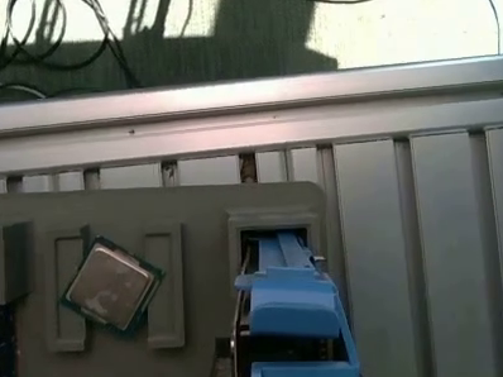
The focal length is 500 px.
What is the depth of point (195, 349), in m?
0.239
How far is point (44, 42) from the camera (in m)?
1.093
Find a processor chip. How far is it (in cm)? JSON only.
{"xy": [113, 286], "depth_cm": 22.6}
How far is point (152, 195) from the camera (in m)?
0.243
